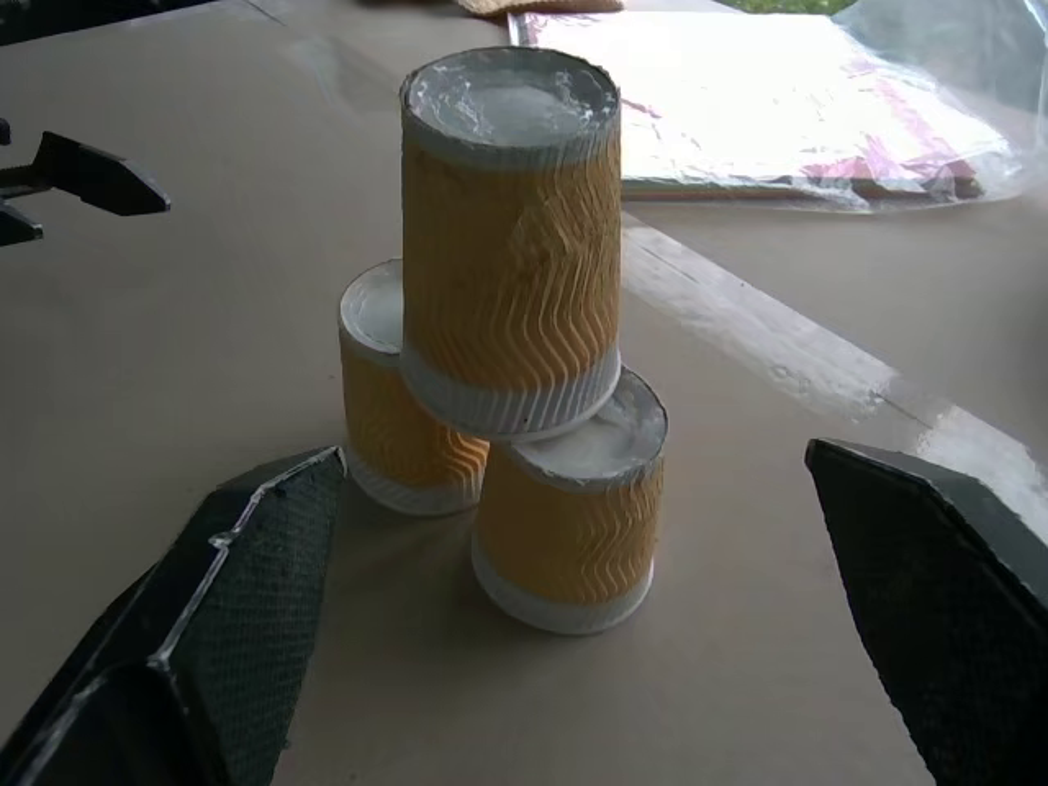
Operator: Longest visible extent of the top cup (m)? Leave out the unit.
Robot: 0.110
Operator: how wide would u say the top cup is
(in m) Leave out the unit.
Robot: 0.059
